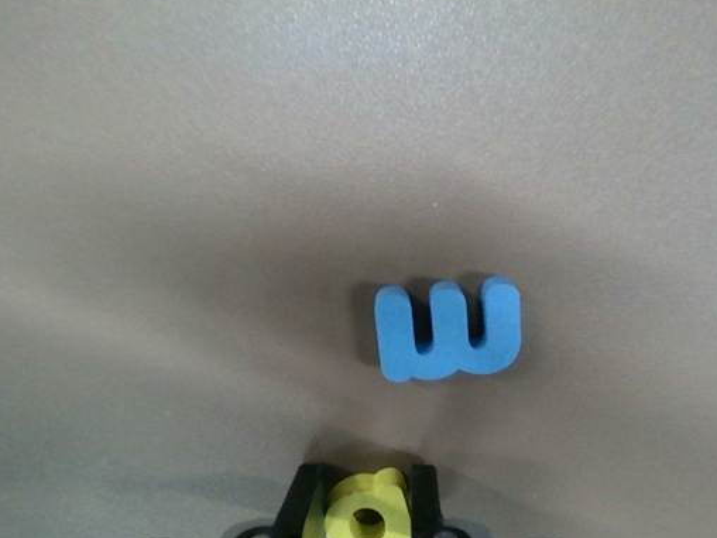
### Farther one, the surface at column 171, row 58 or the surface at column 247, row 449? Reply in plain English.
Of the pair the surface at column 171, row 58 and the surface at column 247, row 449, the one farther out is the surface at column 247, row 449.

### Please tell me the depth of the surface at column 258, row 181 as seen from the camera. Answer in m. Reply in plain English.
The camera is separated from the surface at column 258, row 181 by 0.135 m.

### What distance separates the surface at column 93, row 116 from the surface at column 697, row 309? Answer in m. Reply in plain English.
The distance of the surface at column 93, row 116 from the surface at column 697, row 309 is about 0.160 m.

